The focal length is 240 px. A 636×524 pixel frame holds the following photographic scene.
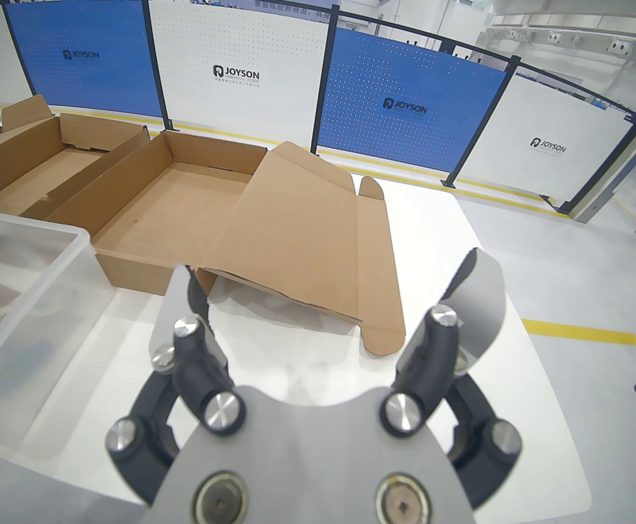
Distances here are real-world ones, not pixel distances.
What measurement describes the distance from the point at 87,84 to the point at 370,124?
9.064 feet

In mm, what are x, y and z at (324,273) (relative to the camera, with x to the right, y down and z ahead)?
(9, 28, 322)

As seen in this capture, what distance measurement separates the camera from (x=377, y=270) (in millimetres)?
378

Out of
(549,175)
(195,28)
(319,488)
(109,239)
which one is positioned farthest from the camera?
(549,175)

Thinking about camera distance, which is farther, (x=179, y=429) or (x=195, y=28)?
(x=195, y=28)

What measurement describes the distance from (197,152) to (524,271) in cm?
211.4

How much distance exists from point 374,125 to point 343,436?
252.8cm

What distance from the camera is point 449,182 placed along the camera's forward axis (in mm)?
2446

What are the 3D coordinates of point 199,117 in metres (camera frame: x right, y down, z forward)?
(-1.164, -1.333, 2.277)

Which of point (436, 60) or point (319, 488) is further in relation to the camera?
point (436, 60)

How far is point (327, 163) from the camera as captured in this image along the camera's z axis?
1.699 feet

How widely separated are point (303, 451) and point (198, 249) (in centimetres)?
35.2

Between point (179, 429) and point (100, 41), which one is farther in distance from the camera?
point (100, 41)

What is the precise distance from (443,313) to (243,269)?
0.23 meters

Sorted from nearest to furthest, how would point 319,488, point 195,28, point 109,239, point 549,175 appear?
point 319,488 → point 109,239 → point 195,28 → point 549,175

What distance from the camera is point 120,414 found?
0.686 ft

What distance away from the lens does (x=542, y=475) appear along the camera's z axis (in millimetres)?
221

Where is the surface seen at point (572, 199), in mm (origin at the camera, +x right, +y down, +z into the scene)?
(2696, -571, 2343)

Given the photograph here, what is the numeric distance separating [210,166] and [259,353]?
0.42 meters

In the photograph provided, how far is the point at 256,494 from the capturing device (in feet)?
0.15

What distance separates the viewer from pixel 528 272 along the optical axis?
1.64 meters

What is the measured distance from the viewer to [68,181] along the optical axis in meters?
0.32

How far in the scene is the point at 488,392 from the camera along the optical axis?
277mm
